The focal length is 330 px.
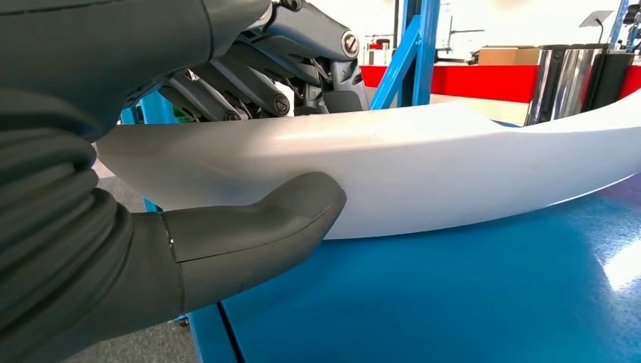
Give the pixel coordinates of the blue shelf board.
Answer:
[453, 302]

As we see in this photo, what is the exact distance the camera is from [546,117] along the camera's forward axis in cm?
33.0
